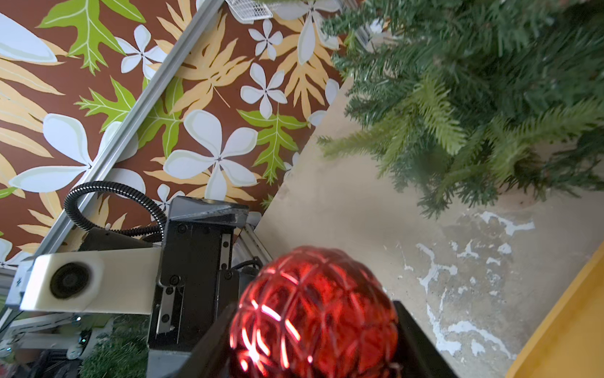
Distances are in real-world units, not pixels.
Please compute the straight-line distance between the point at (42, 1) and the point at (35, 160). Don't use digits.
two hundred seventy-nine millimetres
In terms of depth, which comes first from the camera: the point at (554, 125) or the point at (42, 1)?
the point at (554, 125)
Is it the point at (512, 299) or the point at (35, 160) that's closer to the camera?
the point at (512, 299)
What is the direct line distance between the point at (322, 274) and the point at (554, 125)? Don't use digits.
one hundred ninety millimetres
